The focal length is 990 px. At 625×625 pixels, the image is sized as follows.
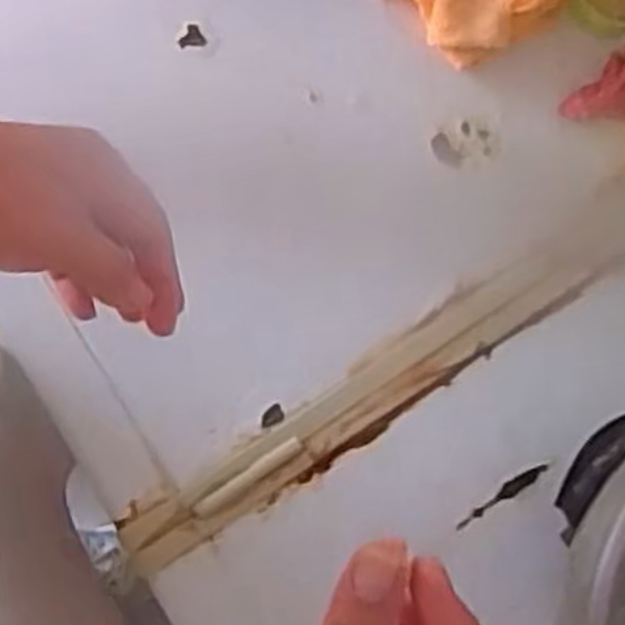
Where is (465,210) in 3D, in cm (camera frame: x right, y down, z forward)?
(10.2, -7.0, 67.2)

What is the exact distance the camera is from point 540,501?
2.105 feet

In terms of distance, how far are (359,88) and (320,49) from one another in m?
0.04

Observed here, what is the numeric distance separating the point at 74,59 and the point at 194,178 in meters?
0.12

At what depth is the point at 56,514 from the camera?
35.08 inches

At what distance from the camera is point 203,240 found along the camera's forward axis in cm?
66.5

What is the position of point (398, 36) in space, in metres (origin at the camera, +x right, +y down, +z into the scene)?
(0.059, -0.191, 0.672)

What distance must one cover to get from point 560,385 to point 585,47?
0.777ft

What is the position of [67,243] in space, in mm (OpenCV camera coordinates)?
(-97, -28, 385)

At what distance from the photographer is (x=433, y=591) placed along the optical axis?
13.92 inches

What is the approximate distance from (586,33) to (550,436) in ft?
0.92

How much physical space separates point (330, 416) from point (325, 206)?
0.14m

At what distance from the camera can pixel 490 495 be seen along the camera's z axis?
643 mm

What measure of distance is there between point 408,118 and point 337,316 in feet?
0.47

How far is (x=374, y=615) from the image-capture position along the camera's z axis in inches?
13.92

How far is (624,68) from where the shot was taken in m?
0.66

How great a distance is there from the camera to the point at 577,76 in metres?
0.69

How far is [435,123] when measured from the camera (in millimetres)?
674
